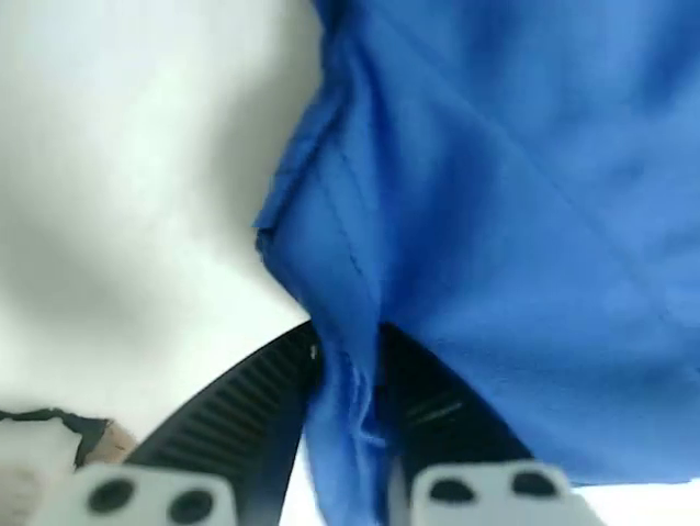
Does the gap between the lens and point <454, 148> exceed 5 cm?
yes
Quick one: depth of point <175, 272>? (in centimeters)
about 12.4 cm
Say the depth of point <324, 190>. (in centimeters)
about 11.0 cm
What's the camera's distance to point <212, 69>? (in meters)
about 0.101 m
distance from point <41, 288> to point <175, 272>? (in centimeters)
about 3.6 cm
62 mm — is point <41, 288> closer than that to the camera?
no
